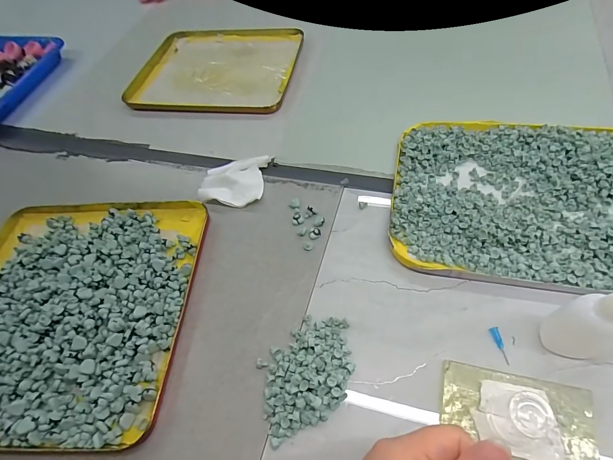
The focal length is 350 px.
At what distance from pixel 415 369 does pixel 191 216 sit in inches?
11.20

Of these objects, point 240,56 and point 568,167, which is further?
point 240,56

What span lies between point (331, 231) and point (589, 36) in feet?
1.653

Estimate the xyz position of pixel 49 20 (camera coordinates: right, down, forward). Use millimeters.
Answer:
(-717, -589, 1042)

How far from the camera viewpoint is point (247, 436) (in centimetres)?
27.7

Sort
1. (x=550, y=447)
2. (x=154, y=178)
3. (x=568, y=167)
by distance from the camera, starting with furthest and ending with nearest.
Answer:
1. (x=154, y=178)
2. (x=568, y=167)
3. (x=550, y=447)

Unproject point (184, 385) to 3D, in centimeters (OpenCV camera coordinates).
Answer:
(-10.4, 13.5, 31.2)

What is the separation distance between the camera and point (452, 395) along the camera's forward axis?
0.262m

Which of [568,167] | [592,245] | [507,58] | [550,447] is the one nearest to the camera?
[550,447]

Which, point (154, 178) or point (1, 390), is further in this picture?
point (154, 178)

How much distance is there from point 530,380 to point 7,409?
16.84 inches

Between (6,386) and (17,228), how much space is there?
7.71 inches

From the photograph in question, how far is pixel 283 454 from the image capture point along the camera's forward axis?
267 mm

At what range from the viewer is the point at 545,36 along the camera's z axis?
0.527 metres

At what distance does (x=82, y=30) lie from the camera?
46.38 inches

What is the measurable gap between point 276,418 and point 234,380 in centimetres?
4.9

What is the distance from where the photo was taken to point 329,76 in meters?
0.535

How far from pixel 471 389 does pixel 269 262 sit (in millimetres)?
215

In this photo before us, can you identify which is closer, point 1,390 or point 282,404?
point 282,404

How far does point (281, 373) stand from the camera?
0.294 m

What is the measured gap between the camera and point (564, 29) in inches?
20.31

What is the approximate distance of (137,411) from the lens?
299 millimetres

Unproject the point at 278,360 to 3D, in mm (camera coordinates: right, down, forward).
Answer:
(-23, 111, 299)
